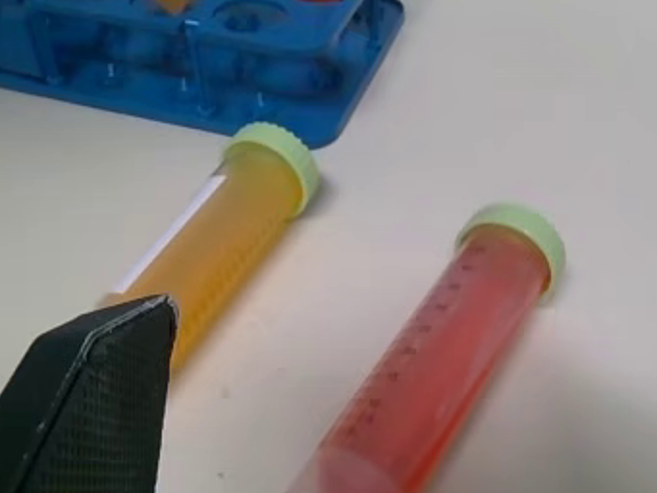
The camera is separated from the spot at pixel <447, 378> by 19.6 cm.
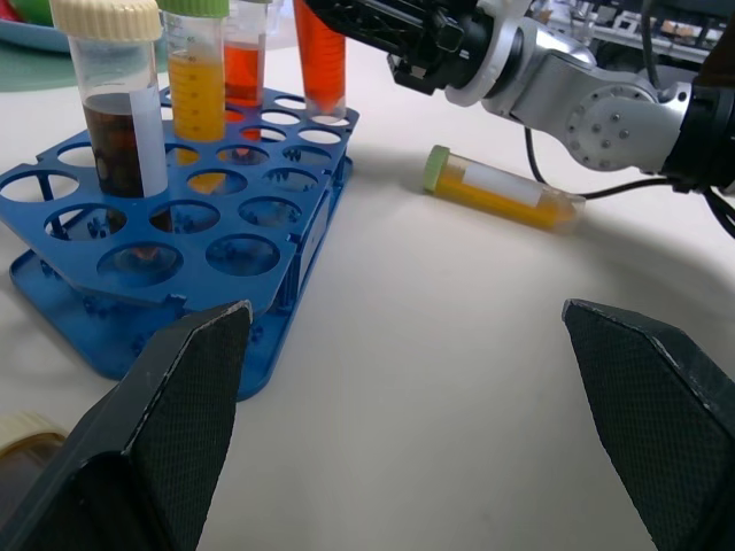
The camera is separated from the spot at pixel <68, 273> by 15.1 cm.
